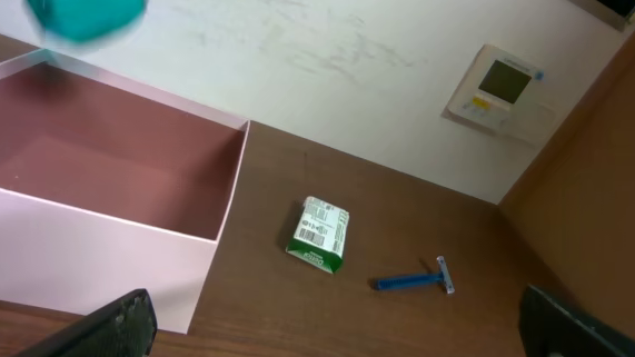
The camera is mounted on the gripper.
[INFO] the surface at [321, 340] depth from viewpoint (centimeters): 30.0
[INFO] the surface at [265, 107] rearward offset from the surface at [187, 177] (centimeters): 19.9
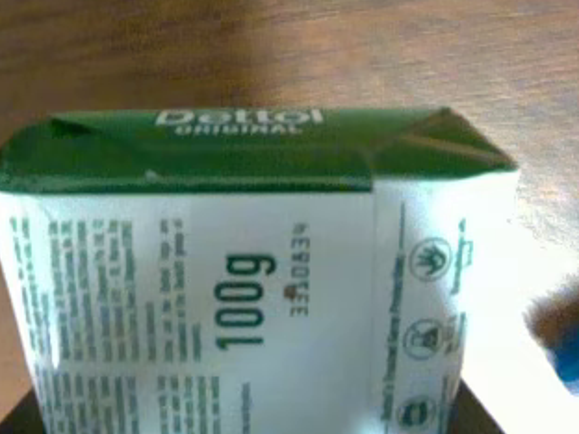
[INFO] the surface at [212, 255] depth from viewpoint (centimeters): 6.1
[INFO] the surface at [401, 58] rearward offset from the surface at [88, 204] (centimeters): 6.5
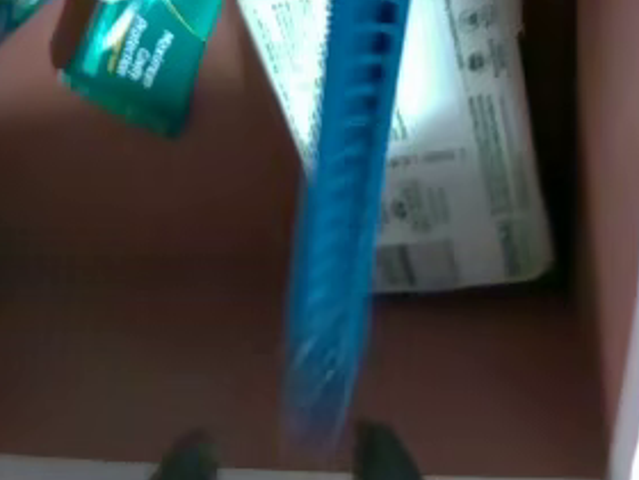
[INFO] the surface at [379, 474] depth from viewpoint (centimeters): 8.1
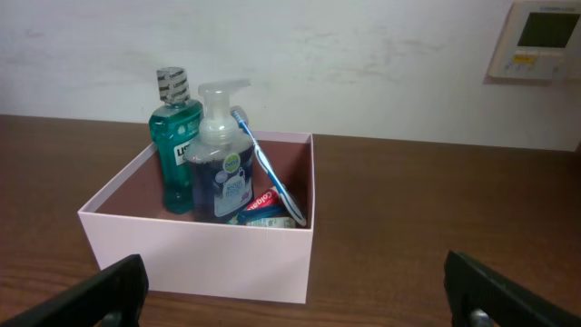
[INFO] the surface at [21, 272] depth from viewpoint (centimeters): 29.3
